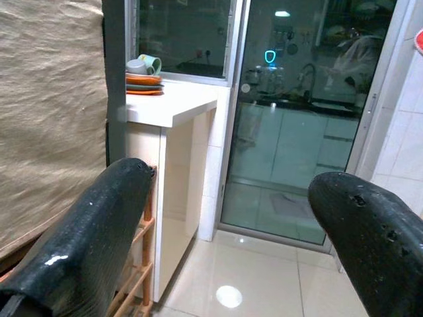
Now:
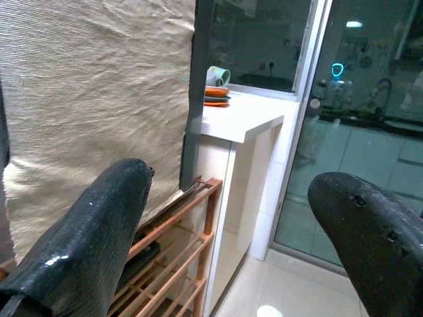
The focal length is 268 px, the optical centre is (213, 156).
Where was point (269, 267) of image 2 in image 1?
[219, 247]
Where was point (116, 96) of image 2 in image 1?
[15, 81]
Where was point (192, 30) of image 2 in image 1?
[100, 14]
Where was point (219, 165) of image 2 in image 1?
[152, 151]
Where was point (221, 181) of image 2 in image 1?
[155, 167]
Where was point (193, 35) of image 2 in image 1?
[103, 20]
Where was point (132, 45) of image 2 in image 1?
[27, 28]
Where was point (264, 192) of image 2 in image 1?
[208, 176]
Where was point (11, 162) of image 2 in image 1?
out of view
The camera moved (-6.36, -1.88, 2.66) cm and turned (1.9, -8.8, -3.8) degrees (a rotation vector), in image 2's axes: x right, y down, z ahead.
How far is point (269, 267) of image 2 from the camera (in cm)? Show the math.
In image 1: (219, 247)
Lens distortion: small
Corrected for the turn = (219, 247) rotated by (-1.9, 8.8, 3.8) degrees = (254, 260)
Parallax in x = 254 - 269 = -15 px
Pixels from centre = 254 - 213 = 41 px
Depth = (focal length × move right - pixels from centre × move ahead) / parallax = (268 × (-6.36) - 41 × 2.66) / (-15) = (-1704.48 - 109.06) / (-15) = -1813.54 / (-15) = 120.9 cm
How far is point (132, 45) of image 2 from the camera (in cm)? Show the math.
In image 1: (27, 28)
Lens distortion: small
Corrected for the turn = (27, 28) rotated by (-1.9, 8.8, 3.8) degrees = (92, 39)
Parallax in x = 92 - 132 = -40 px
Pixels from centre = 92 - 213 = -121 px
Depth = (focal length × move right - pixels from centre × move ahead) / parallax = (268 × (-6.36) - (-121) × 2.66) / (-40) = (-1704.48 - (-321.86)) / (-40) = -1382.62 / (-40) = 34.6 cm
